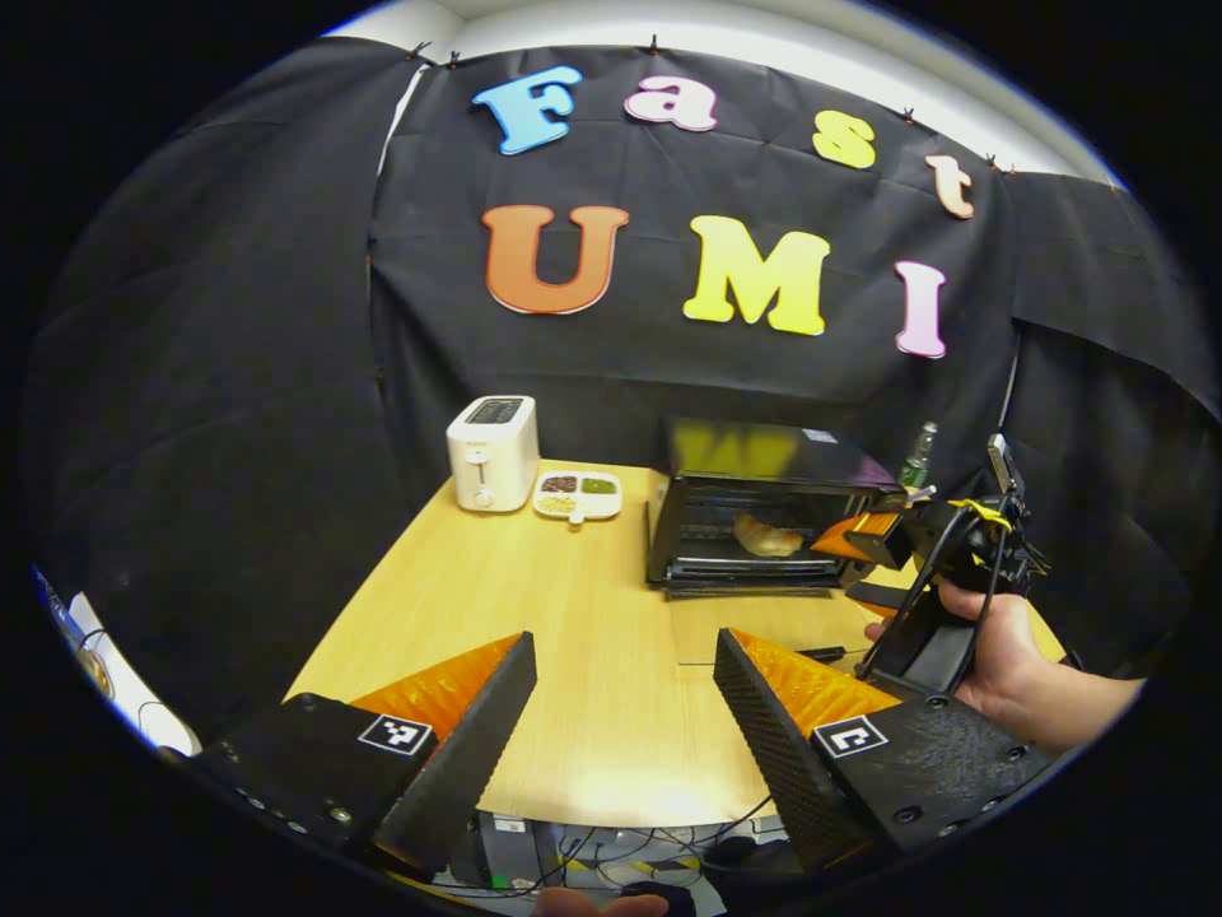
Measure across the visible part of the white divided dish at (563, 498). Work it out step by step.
Physical span ≈ 14.9 cm
Edges: (532, 498), (621, 498)
Span in pixels = 621 - 532 = 89 px
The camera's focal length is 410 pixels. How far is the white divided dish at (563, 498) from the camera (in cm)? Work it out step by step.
Distance from the camera = focal length × physical span / span in pixels = 410 × 14.9 / 89 = 68.6 cm
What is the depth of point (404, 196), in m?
0.567
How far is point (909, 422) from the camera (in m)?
0.908
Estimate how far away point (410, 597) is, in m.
0.418
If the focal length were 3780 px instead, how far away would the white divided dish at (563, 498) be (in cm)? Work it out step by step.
Distance from the camera = focal length × physical span / span in pixels = 3780 × 14.9 / 89 = 632.8 cm
